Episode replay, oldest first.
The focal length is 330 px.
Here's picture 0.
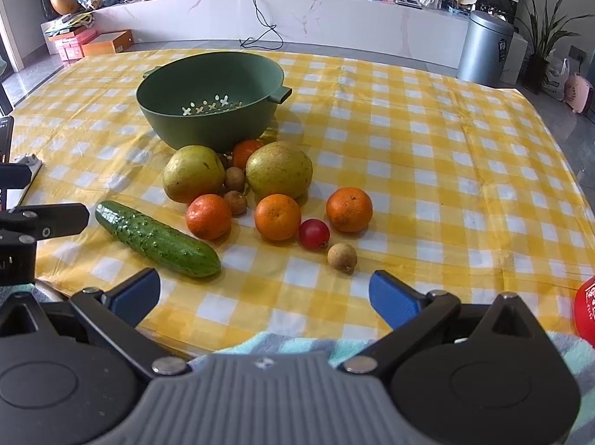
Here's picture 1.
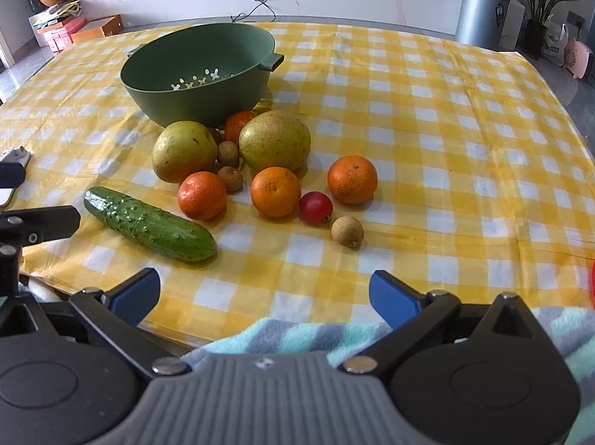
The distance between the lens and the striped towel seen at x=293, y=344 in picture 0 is 0.213 metres.
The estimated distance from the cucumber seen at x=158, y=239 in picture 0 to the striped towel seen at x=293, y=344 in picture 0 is 0.153 metres.
